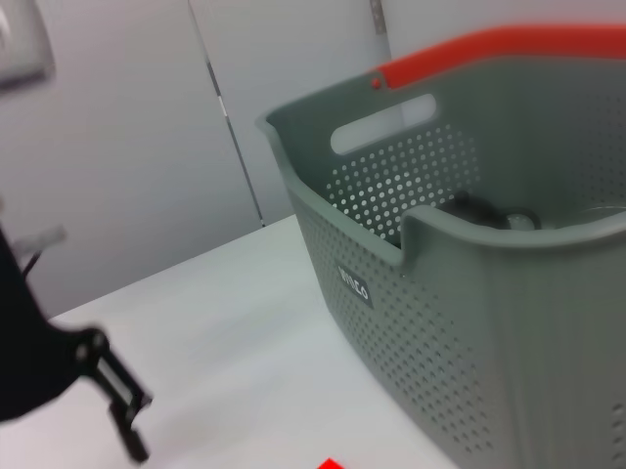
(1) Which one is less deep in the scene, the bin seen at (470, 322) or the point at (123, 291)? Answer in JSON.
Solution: {"answer": "bin seen at (470, 322)"}
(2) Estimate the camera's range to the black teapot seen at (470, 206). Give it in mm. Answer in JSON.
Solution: {"answer_mm": 543}
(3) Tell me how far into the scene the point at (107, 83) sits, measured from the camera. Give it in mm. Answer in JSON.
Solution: {"answer_mm": 756}
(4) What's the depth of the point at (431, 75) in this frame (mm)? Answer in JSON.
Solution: {"answer_mm": 565}
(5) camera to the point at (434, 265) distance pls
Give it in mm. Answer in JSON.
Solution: {"answer_mm": 271}
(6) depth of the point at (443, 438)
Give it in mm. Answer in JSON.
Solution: {"answer_mm": 363}
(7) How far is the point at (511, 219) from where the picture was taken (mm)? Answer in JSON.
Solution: {"answer_mm": 535}
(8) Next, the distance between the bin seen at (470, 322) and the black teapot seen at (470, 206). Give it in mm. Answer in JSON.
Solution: {"answer_mm": 294}
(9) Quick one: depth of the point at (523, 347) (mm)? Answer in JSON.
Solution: {"answer_mm": 248}
